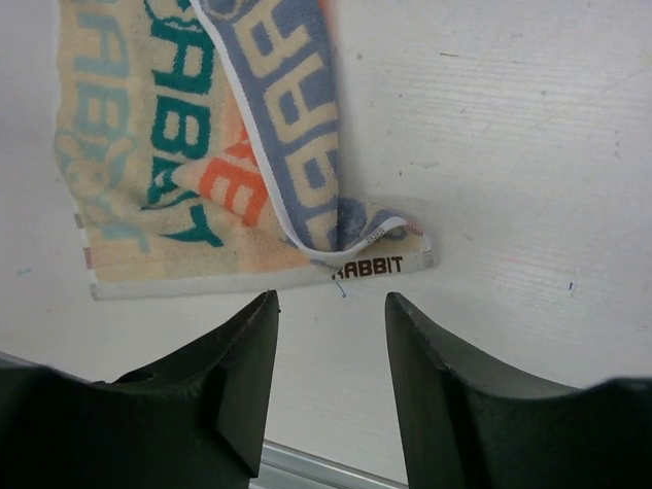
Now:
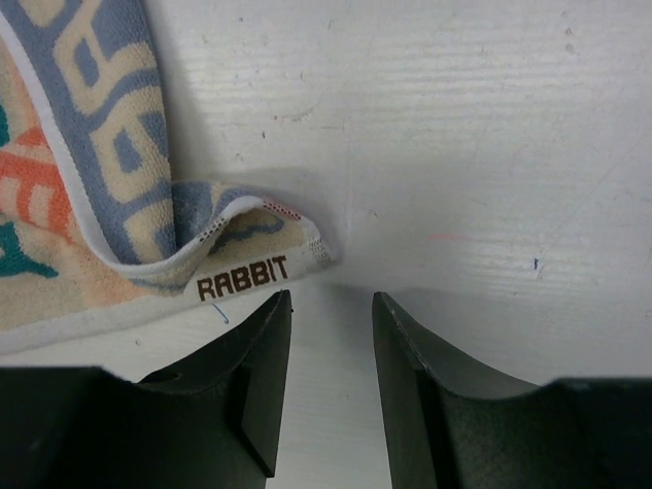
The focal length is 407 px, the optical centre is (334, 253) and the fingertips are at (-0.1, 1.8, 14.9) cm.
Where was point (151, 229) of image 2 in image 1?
[326, 228]
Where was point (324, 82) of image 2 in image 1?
[450, 147]
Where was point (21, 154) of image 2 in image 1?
[232, 162]
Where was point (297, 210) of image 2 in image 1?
[422, 229]
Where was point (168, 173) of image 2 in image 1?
[337, 191]
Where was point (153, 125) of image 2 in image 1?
[334, 158]
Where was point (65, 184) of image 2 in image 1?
[267, 189]
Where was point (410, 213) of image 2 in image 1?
[492, 241]
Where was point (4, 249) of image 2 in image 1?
[195, 223]
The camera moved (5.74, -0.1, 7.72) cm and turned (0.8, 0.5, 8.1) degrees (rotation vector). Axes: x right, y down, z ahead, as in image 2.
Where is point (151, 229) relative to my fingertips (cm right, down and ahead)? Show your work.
Same point in image 1: (326, 228)
Lens distortion: small
Without the rotation = (326, 228) rotated by (-0.8, -0.5, -8.1) degrees = (319, 235)
Shift in x = 319 − 151 = 168 px
Pixels from centre = 319 − 334 = -15 px
Depth = (focal length × move right − pixels from centre × move ahead) / shift = (407 × 5.74 − (-15) × 7.72) / 168 = (2336.18 − (-115.8)) / 168 = 2451.98 / 168 = 14.6 cm
Right of the camera = (x − centre x) × depth / focal length = (151 − 334) × 14.6 / 407 = -6.6 cm
Down from the camera = (y − centre y) × depth / focal length = (229 − 253) × 14.6 / 407 = -0.9 cm
From the fingertips = (right, down, depth) − fingertips = (-6.6, -0.9, 14.6) − (-0.1, 1.8, 14.9) = (-6.5, -2.7, -0.3) cm
If I closed now, would that point be between the fingertips? no
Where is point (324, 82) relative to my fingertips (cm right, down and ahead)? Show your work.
Same point in image 1: (450, 147)
Lens distortion: small
Without the rotation = (450, 147) rotated by (-0.8, -0.5, -8.1) degrees = (430, 138)
Shift in x = 430 − 324 = 106 px
Pixels from centre = 430 − 334 = 96 px
Depth = (focal length × move right − pixels from centre × move ahead) / shift = (407 × 5.74 − 96 × 7.72) / 106 = (2336.18 − 741.12) / 106 = 1595.06 / 106 = 15.0 cm
Right of the camera = (x − centre x) × depth / focal length = (324 − 334) × 15.0 / 407 = -0.4 cm
Down from the camera = (y − centre y) × depth / focal length = (82 − 253) × 15.0 / 407 = -6.3 cm
From the fingertips = (right, down, depth) − fingertips = (-0.4, -6.3, 15.0) − (-0.1, 1.8, 14.9) = (-0.3, -8.1, 0.1) cm
If I closed now, would that point be between the fingertips? no
